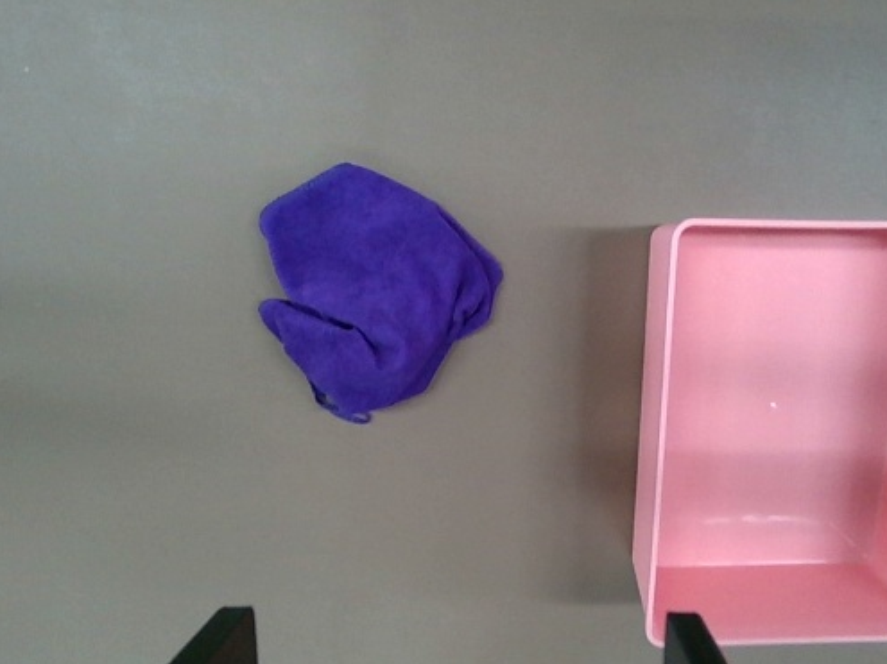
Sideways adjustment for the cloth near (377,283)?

left by 8.9cm

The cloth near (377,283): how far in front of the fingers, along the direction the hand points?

around 37.8cm

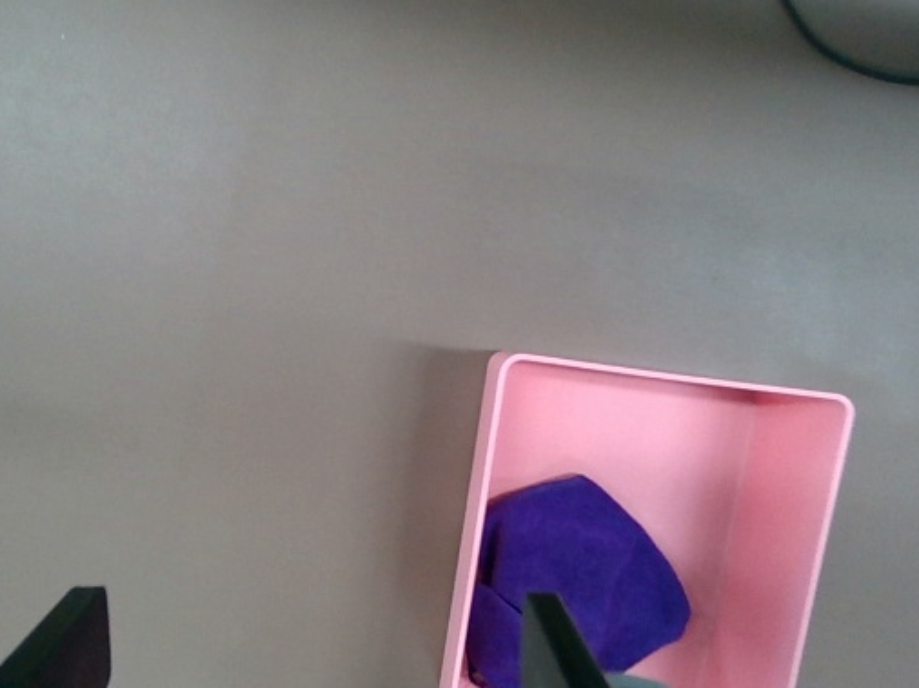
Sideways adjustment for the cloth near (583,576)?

right by 18.3cm

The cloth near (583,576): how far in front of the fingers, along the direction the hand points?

around 37.1cm

